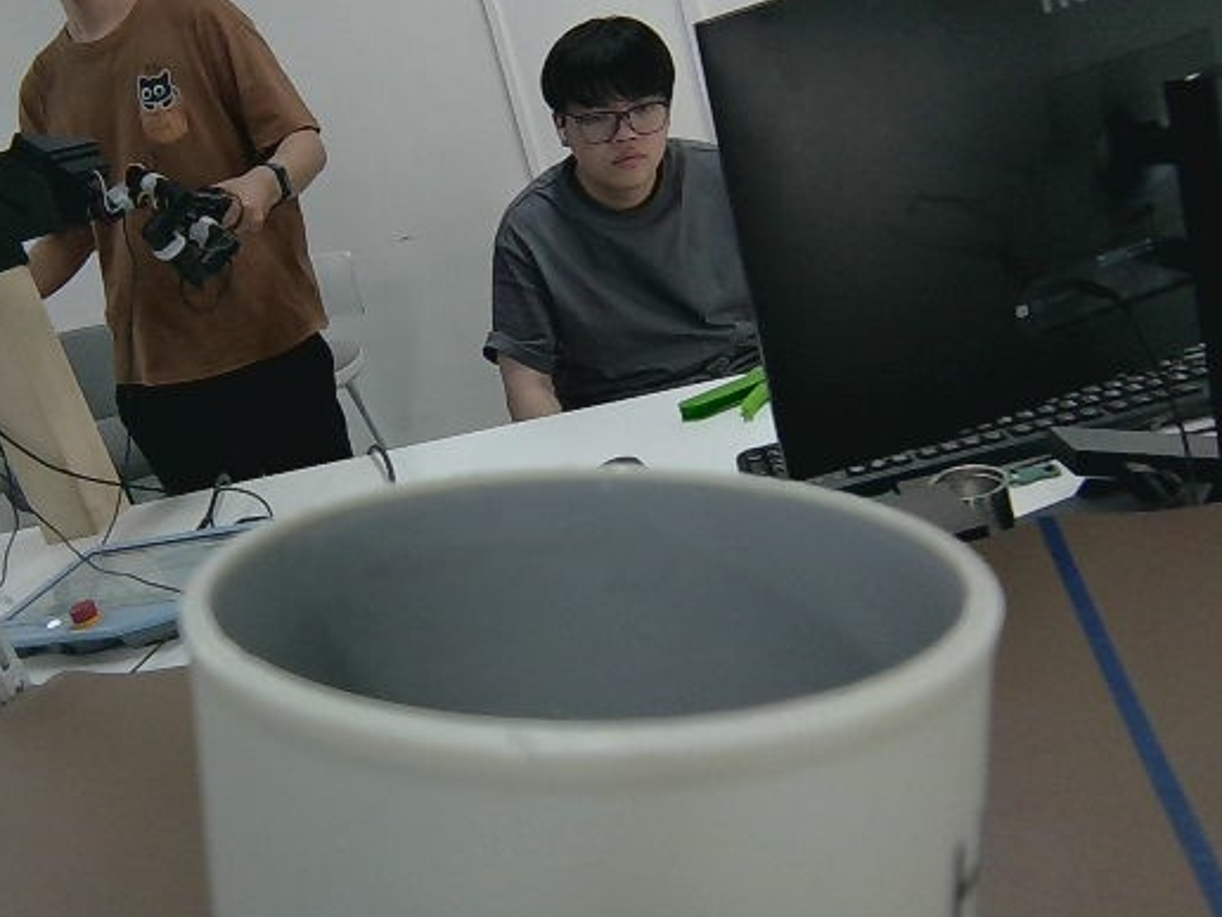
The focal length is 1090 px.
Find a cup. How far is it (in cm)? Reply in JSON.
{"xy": [607, 709], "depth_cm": 15.6}
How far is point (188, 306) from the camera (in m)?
1.881
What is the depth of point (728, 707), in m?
0.150
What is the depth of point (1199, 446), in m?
0.775
